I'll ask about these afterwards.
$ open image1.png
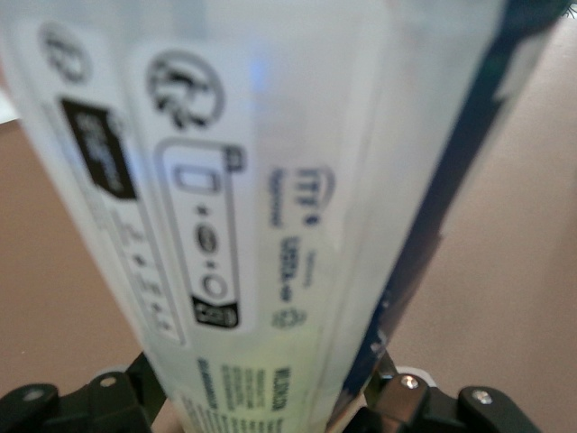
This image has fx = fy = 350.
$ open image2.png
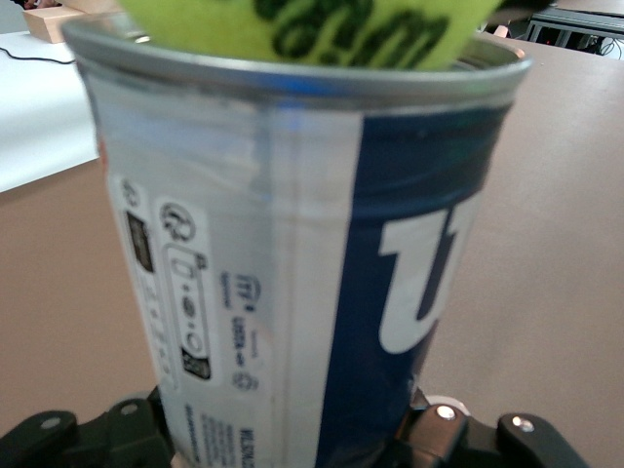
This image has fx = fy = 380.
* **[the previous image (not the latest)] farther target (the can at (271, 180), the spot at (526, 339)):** The spot at (526, 339).
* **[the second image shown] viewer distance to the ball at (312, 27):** 5.4 cm.
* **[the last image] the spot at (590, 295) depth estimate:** 30.7 cm.
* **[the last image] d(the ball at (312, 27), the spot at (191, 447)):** 9.6 cm.
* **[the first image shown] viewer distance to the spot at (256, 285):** 6.0 cm.
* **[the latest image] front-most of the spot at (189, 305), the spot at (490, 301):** The spot at (189, 305).
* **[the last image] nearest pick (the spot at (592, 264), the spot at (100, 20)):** The spot at (100, 20).
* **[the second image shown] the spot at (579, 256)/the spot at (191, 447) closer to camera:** The spot at (191, 447).
